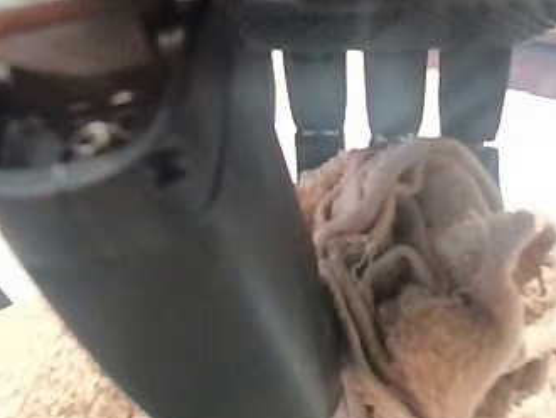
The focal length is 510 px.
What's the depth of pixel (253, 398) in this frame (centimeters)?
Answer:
7.5 cm
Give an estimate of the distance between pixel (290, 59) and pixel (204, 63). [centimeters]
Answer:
5.5 cm
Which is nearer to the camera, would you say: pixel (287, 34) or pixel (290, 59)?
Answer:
pixel (287, 34)
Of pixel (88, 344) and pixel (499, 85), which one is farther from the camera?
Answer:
pixel (499, 85)
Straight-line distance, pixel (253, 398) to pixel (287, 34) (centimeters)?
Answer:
5.1 cm
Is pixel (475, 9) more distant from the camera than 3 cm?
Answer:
yes
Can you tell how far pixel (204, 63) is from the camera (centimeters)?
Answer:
5.9 cm
